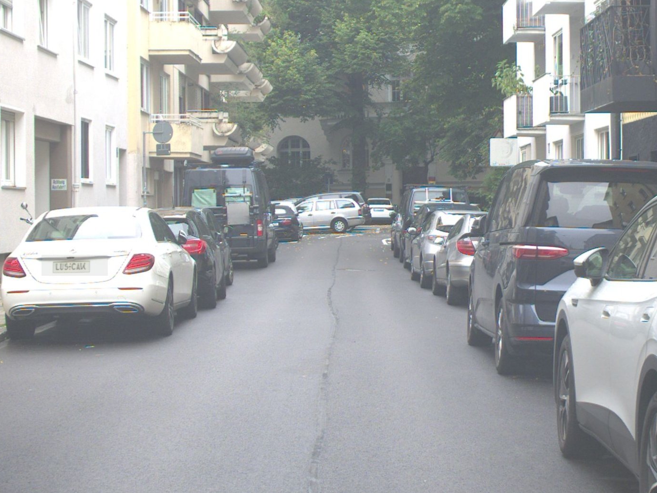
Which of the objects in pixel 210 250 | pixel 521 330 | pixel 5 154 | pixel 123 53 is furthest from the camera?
pixel 123 53

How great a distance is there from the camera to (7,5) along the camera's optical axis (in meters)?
28.7

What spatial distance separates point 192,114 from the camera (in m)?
46.5

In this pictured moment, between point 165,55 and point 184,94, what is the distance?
5.27m

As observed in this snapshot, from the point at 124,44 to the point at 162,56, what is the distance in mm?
4648

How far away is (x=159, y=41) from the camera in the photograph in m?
45.8

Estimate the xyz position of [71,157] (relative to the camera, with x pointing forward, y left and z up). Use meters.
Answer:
(35.81, 5.62, 1.92)

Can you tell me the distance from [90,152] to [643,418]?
2980 centimetres

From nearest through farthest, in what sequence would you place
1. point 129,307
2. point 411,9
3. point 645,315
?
point 645,315, point 129,307, point 411,9

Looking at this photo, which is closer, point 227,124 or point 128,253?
point 128,253

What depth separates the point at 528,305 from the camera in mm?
13788

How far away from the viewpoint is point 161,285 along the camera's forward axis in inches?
696

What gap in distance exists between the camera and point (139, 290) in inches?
691

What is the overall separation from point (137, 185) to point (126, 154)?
1.96 m

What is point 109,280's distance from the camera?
17.6 meters

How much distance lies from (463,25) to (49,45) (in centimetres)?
2428

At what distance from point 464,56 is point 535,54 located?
7420 millimetres

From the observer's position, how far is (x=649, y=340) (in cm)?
732

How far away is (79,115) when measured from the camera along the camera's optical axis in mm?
34980

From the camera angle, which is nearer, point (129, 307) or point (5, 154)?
point (129, 307)

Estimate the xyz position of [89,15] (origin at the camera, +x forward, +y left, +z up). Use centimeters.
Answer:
(3630, 529, 508)

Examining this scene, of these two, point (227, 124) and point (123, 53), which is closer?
point (123, 53)

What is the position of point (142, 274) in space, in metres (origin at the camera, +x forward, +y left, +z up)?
(17.69, 2.01, -0.30)
